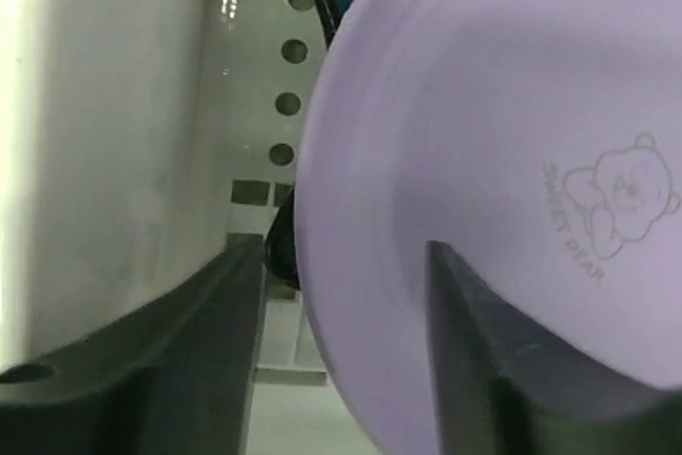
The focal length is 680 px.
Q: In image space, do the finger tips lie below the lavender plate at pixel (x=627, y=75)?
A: Yes.
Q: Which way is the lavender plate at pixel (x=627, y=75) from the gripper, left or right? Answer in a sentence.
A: Horizontally, the lavender plate at pixel (x=627, y=75) is offset from the gripper to the right.
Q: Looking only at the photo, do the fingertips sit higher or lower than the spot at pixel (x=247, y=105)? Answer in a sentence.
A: The fingertips are lower in the photo.
